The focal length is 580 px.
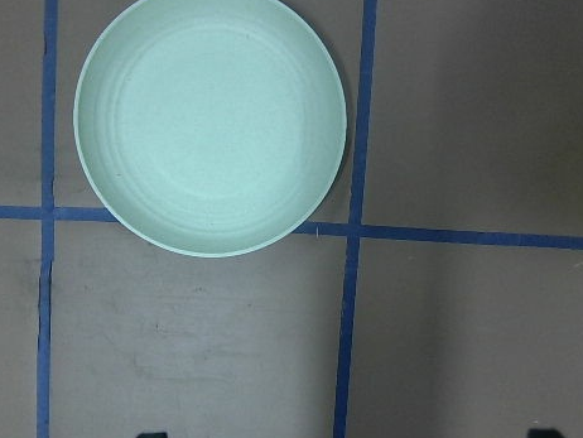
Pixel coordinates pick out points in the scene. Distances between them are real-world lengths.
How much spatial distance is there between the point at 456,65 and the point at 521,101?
59 mm

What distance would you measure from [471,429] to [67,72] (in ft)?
1.41

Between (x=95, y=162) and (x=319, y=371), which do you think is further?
(x=319, y=371)

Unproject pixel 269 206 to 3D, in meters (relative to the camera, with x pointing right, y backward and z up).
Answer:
(-0.017, -0.455, 0.010)

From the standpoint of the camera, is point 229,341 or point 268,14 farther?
point 229,341

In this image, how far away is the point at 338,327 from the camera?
1.537 ft

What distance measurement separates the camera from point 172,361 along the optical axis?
1.554 ft

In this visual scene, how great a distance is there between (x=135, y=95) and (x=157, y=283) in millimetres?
148

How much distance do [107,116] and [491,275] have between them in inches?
12.77

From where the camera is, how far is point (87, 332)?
0.47 meters

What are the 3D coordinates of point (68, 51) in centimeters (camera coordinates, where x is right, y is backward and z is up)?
(-17.1, -45.5, 12.9)

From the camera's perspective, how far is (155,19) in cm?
43.9

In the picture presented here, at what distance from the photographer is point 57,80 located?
45.7cm

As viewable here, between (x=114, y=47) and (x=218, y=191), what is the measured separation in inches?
5.15

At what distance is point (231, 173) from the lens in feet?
1.50

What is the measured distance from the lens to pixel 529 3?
0.45 m

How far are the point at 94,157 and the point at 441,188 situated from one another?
0.27m

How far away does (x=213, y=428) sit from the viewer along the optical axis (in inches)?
18.80

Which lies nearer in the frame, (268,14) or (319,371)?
(268,14)

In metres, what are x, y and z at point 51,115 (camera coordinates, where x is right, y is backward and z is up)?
(-0.187, -0.459, 0.080)

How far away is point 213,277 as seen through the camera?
46.7 centimetres
